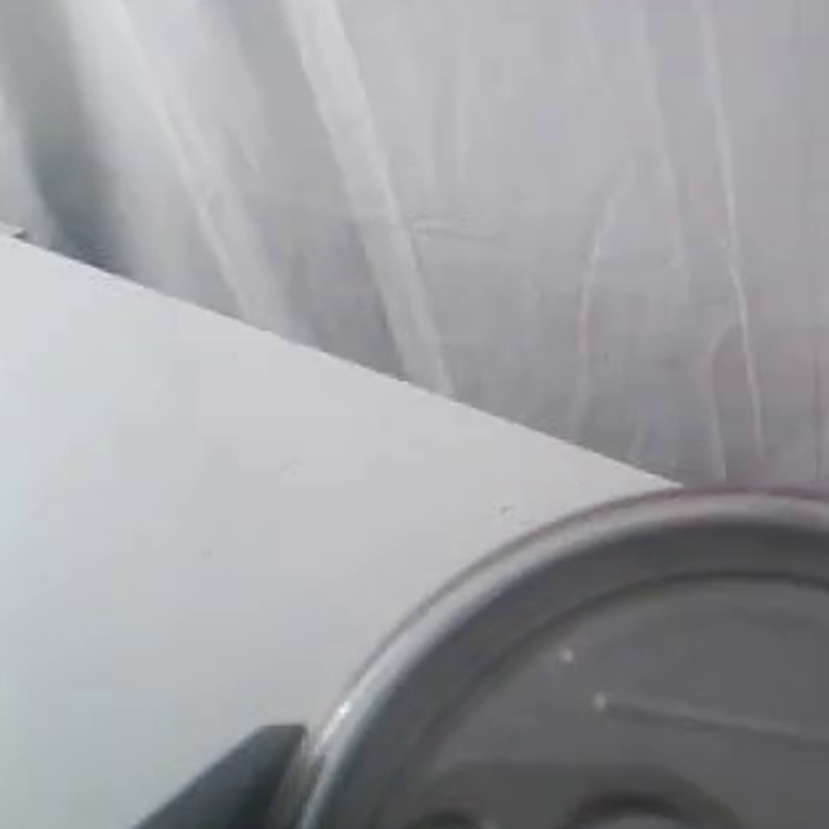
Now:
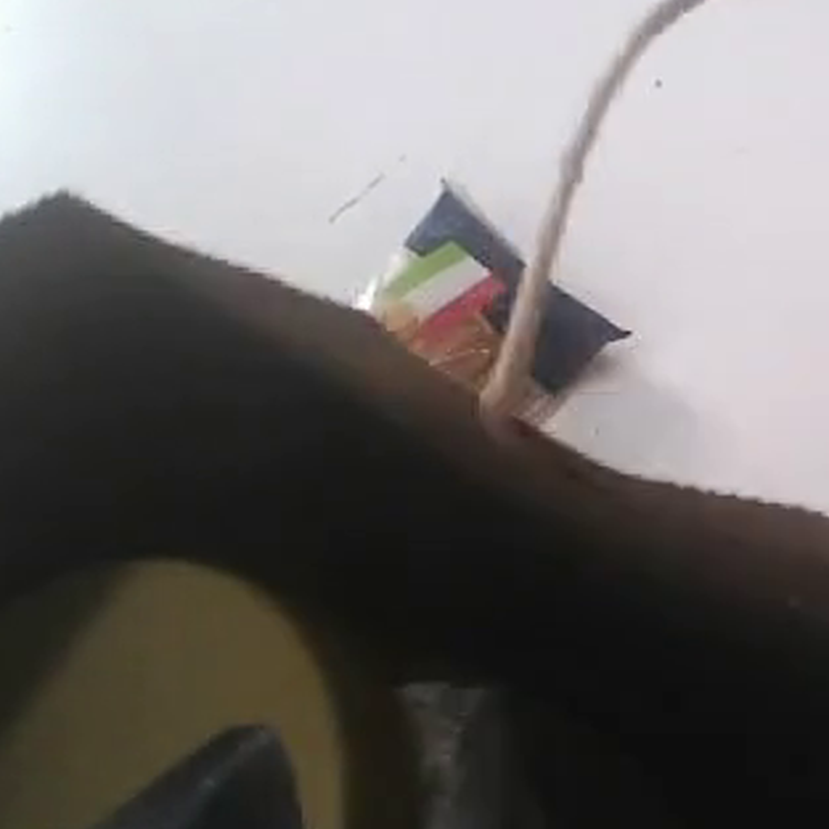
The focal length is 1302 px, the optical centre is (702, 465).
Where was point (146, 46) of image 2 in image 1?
[208, 665]
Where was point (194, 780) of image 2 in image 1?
on the gripper
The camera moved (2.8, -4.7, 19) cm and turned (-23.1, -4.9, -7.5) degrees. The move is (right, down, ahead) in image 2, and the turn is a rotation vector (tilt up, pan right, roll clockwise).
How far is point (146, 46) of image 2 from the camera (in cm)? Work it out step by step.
Match in image 1: (208, 665)
Lens distortion: small
Without the rotation = (208, 665) rotated by (23.1, 4.9, 7.5) degrees = (333, 74)
Parallax in x = 333 − 146 = 187 px
Pixels from centre = 333 − 702 = -369 px
Depth = (focal length × move right − pixels from centre × move ahead) / parallax = (1302 × 2.8 − (-369) × 19) / 187 = (3645.6 − (-7011)) / 187 = 10656.6 / 187 = 57.0 cm
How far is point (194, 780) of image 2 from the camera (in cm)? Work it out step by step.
Match in image 1: it moves with the camera, so can't triangulate
Estimated depth ≈ 10.5 cm
